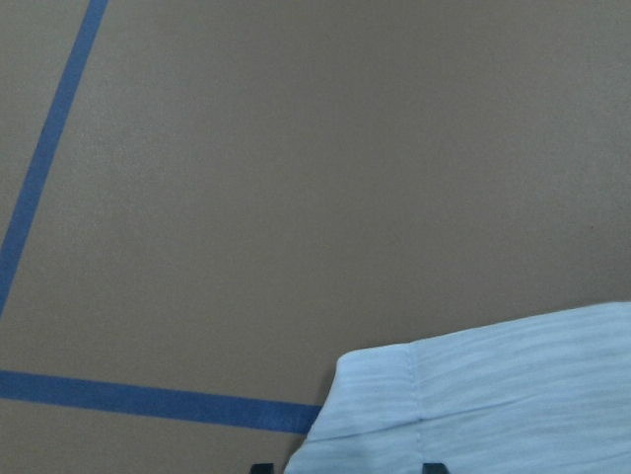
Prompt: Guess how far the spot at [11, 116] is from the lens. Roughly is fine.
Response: Approximately 221 millimeters

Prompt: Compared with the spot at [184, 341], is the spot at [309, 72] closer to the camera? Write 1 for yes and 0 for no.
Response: 0

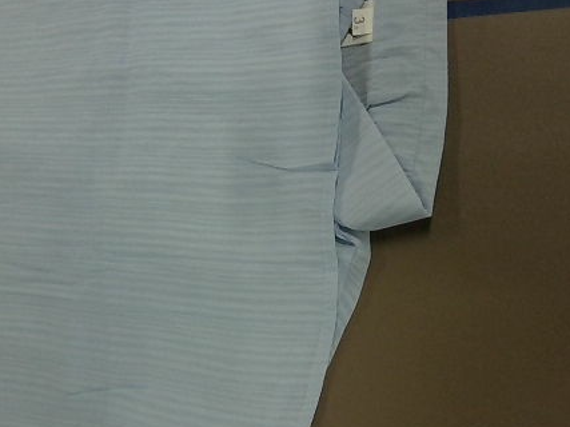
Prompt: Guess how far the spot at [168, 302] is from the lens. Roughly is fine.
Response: Approximately 378 millimeters

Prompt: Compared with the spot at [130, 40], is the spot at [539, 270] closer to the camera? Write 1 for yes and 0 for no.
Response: 1

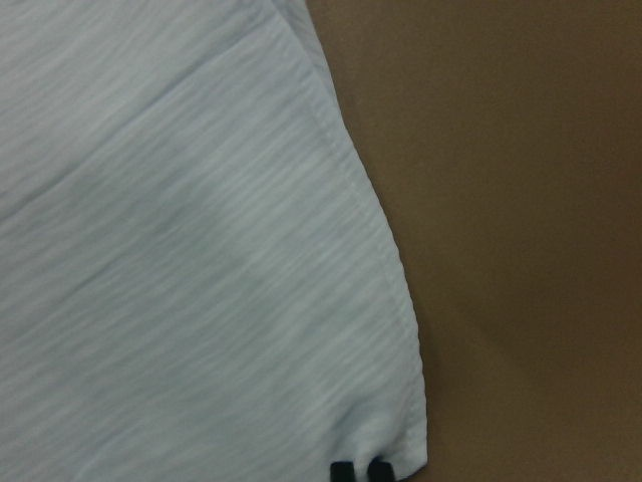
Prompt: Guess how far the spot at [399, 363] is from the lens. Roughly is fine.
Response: Approximately 151 millimeters

